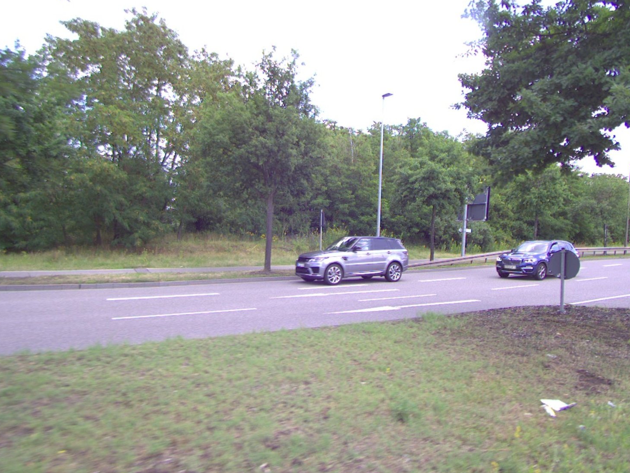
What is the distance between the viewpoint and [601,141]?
822cm

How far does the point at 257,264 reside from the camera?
21.8m

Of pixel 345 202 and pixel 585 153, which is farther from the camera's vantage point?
pixel 345 202

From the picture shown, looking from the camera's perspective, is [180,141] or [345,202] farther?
[345,202]

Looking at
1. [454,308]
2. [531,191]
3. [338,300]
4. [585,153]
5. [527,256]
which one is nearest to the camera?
[585,153]

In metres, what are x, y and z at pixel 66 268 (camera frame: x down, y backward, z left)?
(1.30, -17.55, 10.42)

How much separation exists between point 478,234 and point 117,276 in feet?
94.6

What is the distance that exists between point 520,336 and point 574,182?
4483 cm

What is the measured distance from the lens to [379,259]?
54.6 feet

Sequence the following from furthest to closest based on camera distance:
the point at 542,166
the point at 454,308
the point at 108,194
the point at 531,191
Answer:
1. the point at 531,191
2. the point at 108,194
3. the point at 454,308
4. the point at 542,166

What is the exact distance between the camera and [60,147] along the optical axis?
13727 mm

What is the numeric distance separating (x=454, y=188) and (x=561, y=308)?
17795 mm

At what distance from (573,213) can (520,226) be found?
15.1 feet

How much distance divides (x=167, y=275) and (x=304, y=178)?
7.45 meters

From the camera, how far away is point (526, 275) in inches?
761

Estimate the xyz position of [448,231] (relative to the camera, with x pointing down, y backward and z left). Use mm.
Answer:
(-354, -35415, -11066)

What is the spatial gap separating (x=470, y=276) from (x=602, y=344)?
12.9 metres

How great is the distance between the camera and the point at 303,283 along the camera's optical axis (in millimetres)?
15351

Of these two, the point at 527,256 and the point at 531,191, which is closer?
the point at 527,256

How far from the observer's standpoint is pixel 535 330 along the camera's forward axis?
7089mm

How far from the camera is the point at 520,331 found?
23.1ft

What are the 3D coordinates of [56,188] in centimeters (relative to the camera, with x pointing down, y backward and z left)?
(-245, -2210, 1366)

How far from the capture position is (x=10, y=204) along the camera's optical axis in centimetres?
2100
